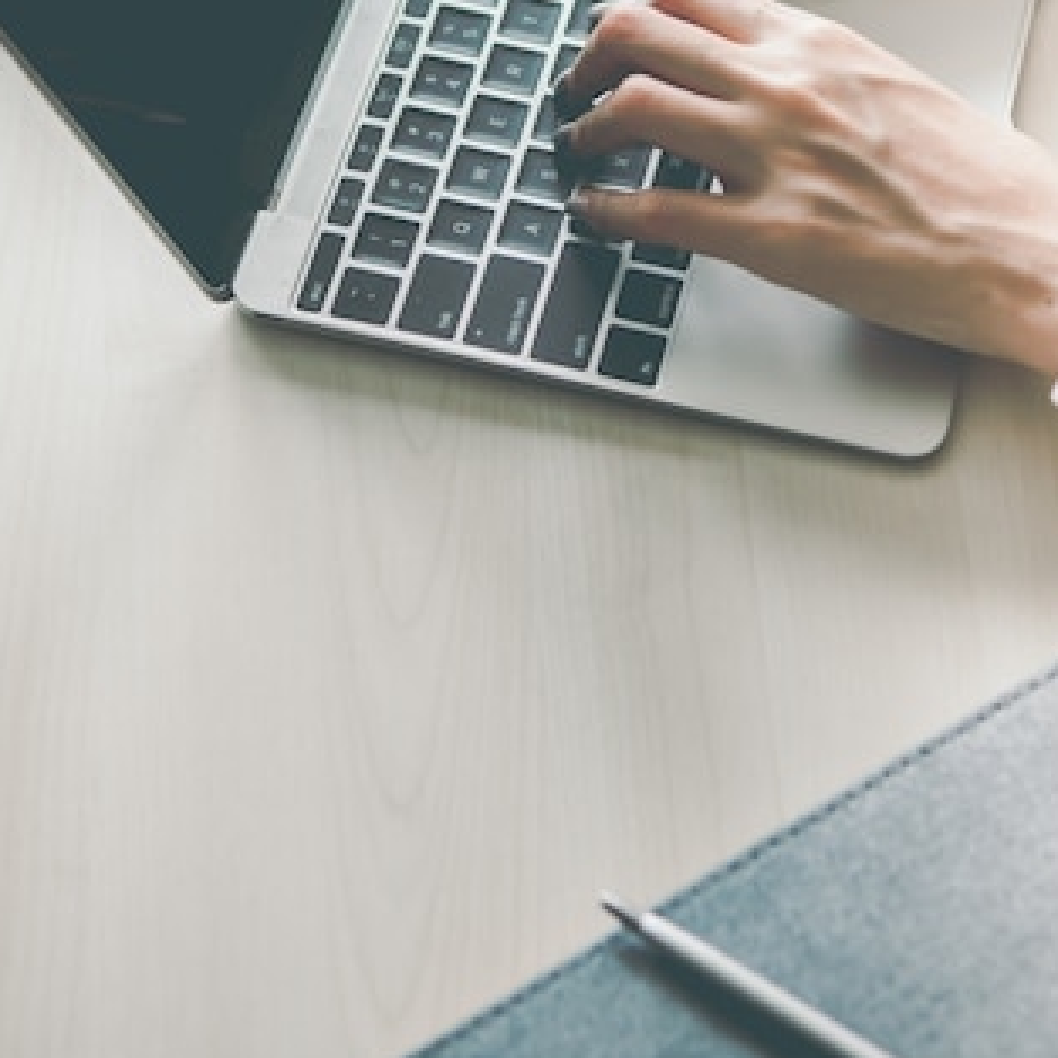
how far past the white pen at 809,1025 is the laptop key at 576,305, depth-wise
0.111m.
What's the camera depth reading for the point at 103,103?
0.763m.
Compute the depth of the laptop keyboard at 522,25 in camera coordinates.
0.859m.
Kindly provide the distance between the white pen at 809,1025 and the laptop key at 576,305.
0.192m.
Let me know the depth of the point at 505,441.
0.786m.
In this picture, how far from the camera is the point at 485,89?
0.841m.
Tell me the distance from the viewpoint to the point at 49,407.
0.807m.
